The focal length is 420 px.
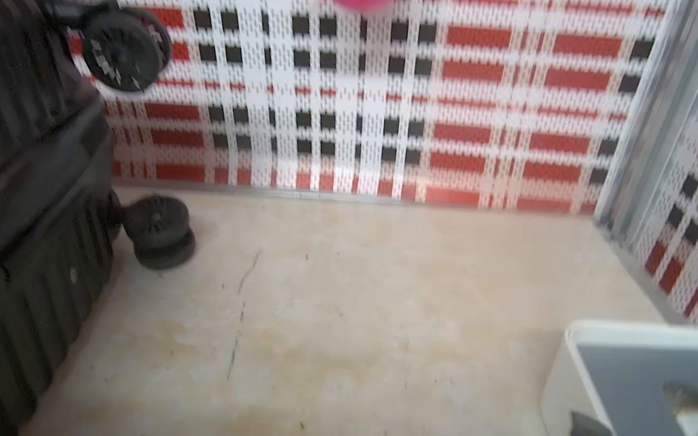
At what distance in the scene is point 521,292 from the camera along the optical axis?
40.1 centimetres

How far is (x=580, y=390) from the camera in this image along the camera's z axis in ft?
0.774

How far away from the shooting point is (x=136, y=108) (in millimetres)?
523

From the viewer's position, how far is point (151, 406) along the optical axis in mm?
275

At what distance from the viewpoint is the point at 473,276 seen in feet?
1.371

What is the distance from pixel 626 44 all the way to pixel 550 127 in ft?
0.339

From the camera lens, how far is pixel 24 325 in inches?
9.78

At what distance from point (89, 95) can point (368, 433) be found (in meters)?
0.315

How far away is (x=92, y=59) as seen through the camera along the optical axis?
31.0cm

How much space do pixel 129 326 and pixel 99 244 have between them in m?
0.067

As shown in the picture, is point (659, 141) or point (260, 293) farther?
point (659, 141)

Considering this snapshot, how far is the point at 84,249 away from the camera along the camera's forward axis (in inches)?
12.52

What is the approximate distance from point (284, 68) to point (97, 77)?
0.703 ft

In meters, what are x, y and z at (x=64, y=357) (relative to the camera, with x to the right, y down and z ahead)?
(-0.203, 0.093, 0.296)

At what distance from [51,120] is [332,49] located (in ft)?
0.936

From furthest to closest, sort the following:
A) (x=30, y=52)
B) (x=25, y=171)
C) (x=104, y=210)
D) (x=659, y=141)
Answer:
(x=659, y=141) > (x=104, y=210) > (x=30, y=52) > (x=25, y=171)

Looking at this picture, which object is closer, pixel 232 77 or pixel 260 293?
pixel 260 293

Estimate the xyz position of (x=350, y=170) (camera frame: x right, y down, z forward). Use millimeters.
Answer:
(2, -55, 535)

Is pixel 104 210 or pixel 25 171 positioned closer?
pixel 25 171

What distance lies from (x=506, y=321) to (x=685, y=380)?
133mm

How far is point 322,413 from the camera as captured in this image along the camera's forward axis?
0.277 metres

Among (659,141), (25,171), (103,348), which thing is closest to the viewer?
(25,171)

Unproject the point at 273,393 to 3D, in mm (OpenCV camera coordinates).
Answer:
(-52, 114, 289)
